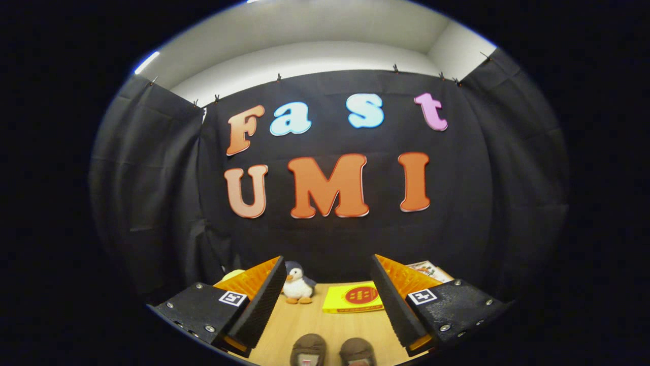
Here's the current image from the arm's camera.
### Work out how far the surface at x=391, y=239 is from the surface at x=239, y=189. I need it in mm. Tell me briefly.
That's roughly 857 mm.

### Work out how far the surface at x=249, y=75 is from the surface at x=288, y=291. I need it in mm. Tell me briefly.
That's roughly 1714 mm.

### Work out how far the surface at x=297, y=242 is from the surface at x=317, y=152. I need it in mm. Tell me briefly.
That's roughly 515 mm.

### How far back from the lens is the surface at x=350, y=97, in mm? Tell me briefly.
It's roughly 781 mm from the lens.

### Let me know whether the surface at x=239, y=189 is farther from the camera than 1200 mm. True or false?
False.

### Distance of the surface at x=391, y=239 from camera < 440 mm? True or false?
False.

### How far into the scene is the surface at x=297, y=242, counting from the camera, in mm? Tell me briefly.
Roughly 782 mm from the viewpoint.

